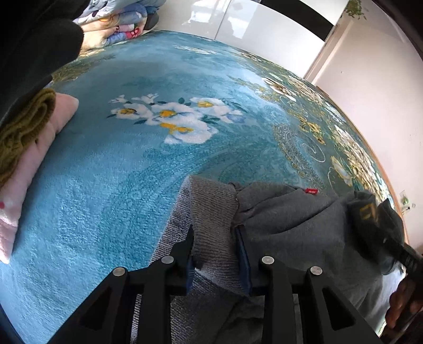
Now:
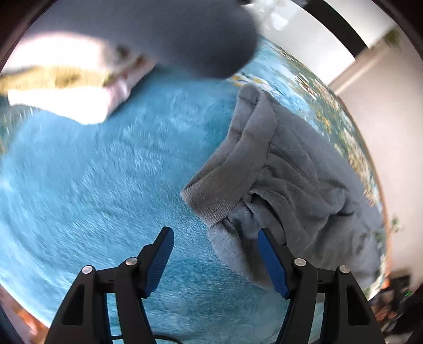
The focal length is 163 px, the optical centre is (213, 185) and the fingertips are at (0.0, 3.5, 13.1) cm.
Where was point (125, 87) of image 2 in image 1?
[6, 218]
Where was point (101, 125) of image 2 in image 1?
[11, 262]
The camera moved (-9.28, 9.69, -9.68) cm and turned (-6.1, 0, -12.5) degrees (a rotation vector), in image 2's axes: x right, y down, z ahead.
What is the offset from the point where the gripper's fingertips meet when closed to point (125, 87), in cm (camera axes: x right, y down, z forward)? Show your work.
Match in image 1: (6, 218)
Lens distortion: too large to triangulate
Estimated depth ≈ 14.5 cm
Right of the camera ≈ -10.3 cm
Down from the camera ≈ -11.5 cm
From the fingertips = (right, down, depth) − fingertips = (-10.3, -11.5, 14.5) − (0.0, 3.5, 13.1) = (-10.3, -15.0, 1.4) cm
Would closing now pinch that exact spot? no
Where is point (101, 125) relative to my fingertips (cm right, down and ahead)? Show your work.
Match in image 1: (11, 262)
Lens distortion: too large to triangulate
Estimated depth ≈ 14.5 cm
Right of the camera ≈ -12.9 cm
Down from the camera ≈ -6.9 cm
From the fingertips = (right, down, depth) − fingertips = (-12.9, -6.9, 14.5) − (0.0, 3.5, 13.1) = (-12.9, -10.4, 1.4) cm
Would closing now pinch that exact spot? no
